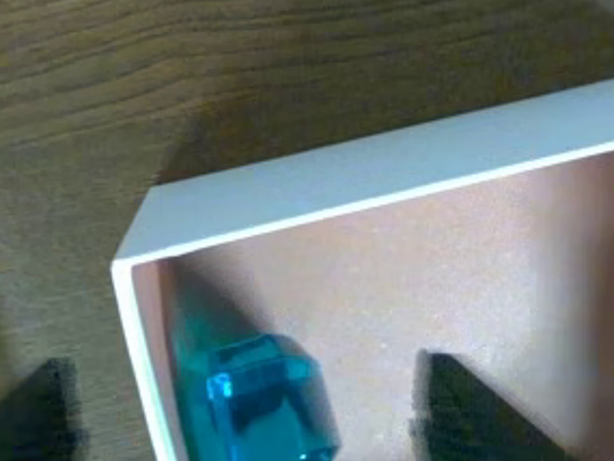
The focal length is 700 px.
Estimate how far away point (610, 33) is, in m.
0.238
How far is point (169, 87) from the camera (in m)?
0.233
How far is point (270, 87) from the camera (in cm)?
23.5
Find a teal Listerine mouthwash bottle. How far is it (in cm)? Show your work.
Pixel: (266, 455)
Opposite edges: (197, 450), (332, 427)
Size in pixels = sqrt((332 - 197)^2 + (450 - 427)^2) = 137 px
Actual size: about 3.4 cm
Depth = focal length * actual size / size in pixels = 700 * 3.4 / 137 = 17.4 cm
